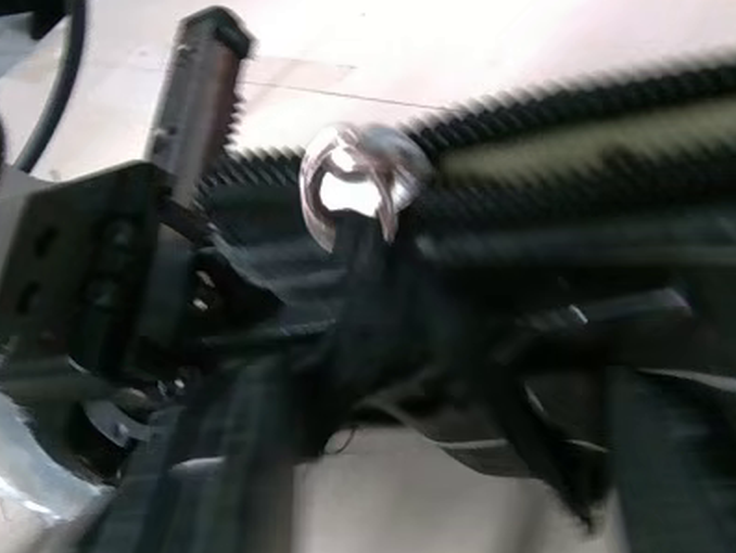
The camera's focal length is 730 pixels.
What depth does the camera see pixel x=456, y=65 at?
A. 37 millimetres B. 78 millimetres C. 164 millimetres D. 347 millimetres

D

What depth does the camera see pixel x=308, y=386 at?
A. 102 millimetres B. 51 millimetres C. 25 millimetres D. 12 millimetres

A

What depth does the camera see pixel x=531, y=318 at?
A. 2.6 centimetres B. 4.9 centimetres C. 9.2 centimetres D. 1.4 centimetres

C

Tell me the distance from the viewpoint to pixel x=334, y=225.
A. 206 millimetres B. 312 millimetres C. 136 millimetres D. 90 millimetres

D

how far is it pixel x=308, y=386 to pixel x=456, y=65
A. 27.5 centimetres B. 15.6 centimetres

A

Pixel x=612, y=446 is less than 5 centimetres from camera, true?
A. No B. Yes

A

